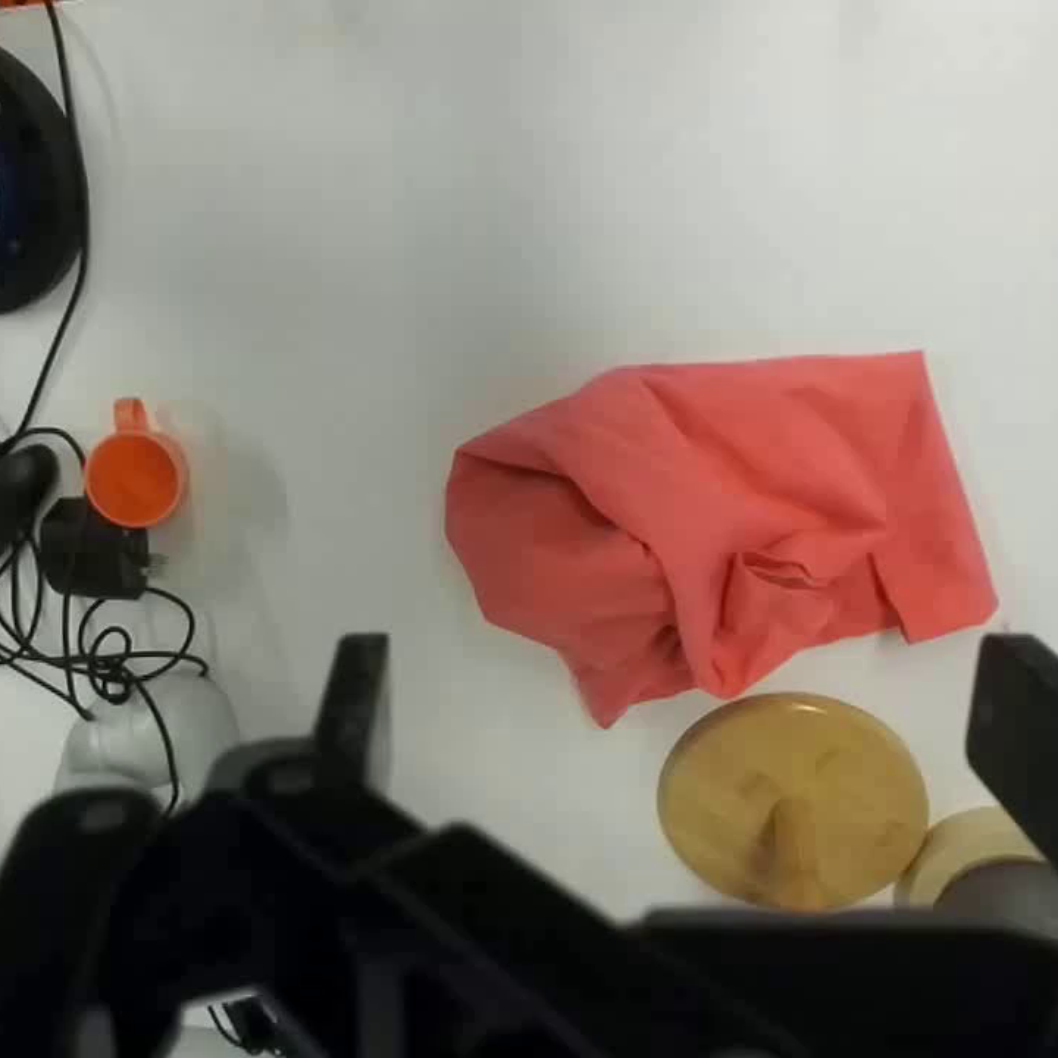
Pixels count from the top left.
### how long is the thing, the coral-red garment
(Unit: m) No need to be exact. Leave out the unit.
0.27

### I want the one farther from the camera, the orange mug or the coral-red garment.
orange mug

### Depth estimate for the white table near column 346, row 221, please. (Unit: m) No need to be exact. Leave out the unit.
0.61

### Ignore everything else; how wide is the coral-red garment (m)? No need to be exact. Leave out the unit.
0.17

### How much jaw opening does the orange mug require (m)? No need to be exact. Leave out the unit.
0.06

